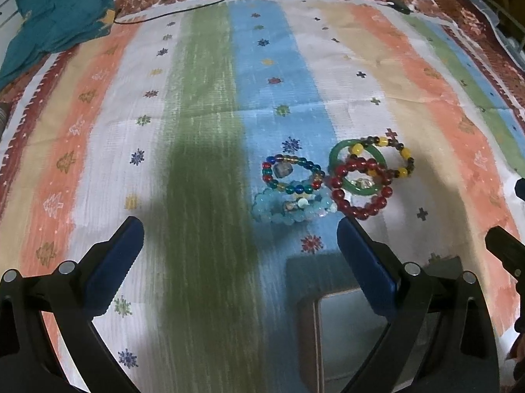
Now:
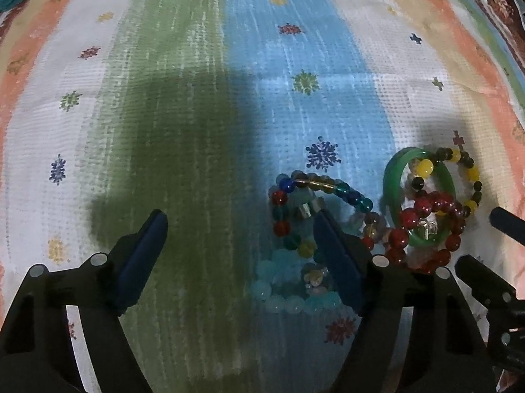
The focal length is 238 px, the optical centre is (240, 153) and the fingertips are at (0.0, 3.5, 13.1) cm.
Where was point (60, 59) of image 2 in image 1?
[127, 96]
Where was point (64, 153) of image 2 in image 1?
[142, 147]
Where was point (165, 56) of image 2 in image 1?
[201, 98]
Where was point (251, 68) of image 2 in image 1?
[252, 104]
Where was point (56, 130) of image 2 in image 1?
[133, 135]
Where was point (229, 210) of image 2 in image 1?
[240, 173]
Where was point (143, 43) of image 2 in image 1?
[187, 90]
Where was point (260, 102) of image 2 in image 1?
[256, 121]
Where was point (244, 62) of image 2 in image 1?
[247, 101]
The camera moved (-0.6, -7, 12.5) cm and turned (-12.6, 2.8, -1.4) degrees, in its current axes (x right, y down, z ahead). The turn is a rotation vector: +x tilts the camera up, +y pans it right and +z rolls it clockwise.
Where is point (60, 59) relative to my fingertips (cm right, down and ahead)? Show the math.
Match in image 1: (127, 96)
Lens distortion: too large to triangulate
Depth ≈ 17.8 cm
Right of the camera ≈ -18.5 cm
Down from the camera ≈ -9.6 cm
From the fingertips = (right, down, depth) − fingertips = (-18.5, -9.6, 17.8) − (0.0, 3.5, 13.1) = (-18.5, -13.1, 4.7) cm
Between the fingers? no
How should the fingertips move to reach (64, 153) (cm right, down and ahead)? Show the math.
Match in image 1: (142, 147)
Lens distortion: too large to triangulate
Depth ≈ 14.2 cm
Right of the camera ≈ -13.1 cm
Down from the camera ≈ 0.0 cm
From the fingertips = (right, down, depth) − fingertips = (-13.1, 0.0, 14.2) − (0.0, 3.5, 13.1) = (-13.1, -3.5, 1.1) cm
Between the fingers? no
